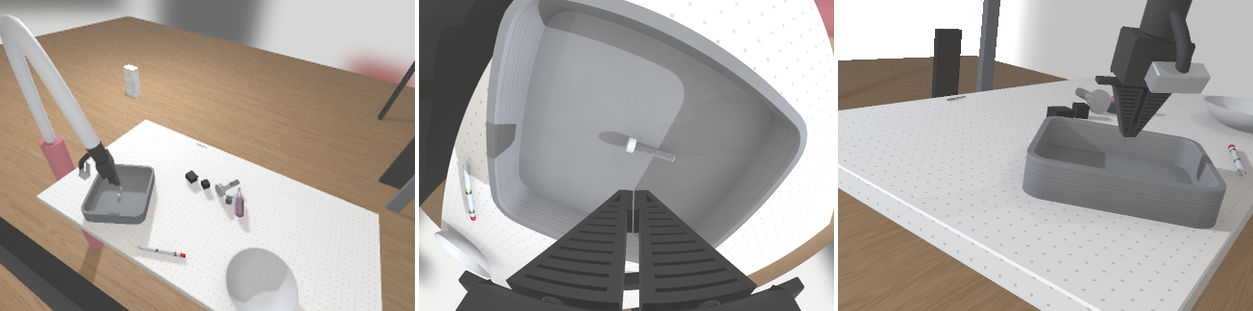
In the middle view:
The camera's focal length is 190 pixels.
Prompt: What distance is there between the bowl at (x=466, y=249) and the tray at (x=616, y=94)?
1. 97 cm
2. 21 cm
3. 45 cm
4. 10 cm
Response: 3

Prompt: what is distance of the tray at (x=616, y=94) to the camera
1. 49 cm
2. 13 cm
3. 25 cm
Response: 2

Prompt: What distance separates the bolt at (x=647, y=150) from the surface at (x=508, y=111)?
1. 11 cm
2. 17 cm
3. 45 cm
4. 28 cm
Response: 1

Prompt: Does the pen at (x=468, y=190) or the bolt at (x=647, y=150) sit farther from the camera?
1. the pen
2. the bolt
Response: 1

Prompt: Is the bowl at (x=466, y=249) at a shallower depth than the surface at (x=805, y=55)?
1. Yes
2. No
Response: 2

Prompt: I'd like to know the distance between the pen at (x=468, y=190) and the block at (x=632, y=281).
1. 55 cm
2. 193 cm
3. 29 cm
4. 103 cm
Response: 3

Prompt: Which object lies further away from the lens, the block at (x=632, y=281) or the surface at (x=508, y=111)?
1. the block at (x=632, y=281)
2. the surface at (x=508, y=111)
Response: 1

